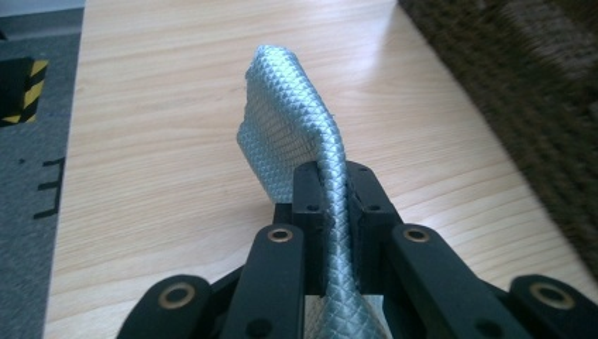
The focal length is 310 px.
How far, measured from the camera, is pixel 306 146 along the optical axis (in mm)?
108

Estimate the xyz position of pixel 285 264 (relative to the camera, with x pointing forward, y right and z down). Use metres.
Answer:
(0.062, -0.003, 0.019)

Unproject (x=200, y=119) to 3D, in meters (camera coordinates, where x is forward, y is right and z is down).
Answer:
(0.243, -0.078, -0.040)

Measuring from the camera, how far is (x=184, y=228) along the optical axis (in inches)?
7.61

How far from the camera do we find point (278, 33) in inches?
12.13

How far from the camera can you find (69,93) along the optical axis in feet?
3.549

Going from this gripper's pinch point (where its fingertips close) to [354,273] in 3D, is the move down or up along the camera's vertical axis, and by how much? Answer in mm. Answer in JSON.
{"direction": "down", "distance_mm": 21}

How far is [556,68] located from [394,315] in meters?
0.195

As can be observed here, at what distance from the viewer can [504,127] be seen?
22.8 centimetres

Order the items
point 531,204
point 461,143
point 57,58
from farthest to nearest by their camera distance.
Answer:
point 57,58 → point 461,143 → point 531,204

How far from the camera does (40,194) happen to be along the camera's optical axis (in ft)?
2.849

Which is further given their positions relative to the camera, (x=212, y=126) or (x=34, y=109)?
(x=34, y=109)

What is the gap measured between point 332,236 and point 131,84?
25.2 centimetres

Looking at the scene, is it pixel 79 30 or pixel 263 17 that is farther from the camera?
pixel 79 30

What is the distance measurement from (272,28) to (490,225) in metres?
0.261

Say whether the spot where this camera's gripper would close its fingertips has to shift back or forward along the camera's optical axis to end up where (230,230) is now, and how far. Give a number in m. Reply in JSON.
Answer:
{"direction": "forward", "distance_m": 0.079}

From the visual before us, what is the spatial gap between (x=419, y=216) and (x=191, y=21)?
28.9 cm

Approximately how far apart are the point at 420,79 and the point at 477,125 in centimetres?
6.3

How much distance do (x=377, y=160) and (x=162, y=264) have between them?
158 mm

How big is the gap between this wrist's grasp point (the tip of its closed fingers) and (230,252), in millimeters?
98

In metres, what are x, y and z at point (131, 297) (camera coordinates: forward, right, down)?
(0.170, -0.094, 0.071)

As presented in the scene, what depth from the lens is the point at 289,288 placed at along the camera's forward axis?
56 millimetres

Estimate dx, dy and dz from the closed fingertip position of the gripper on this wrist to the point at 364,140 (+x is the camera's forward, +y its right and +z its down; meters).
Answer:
(0.122, 0.040, -0.030)

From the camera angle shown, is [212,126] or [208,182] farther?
[212,126]

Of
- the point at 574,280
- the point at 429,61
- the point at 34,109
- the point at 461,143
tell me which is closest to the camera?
the point at 574,280

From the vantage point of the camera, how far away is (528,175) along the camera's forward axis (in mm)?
215

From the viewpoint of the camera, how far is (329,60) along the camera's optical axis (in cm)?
28.7
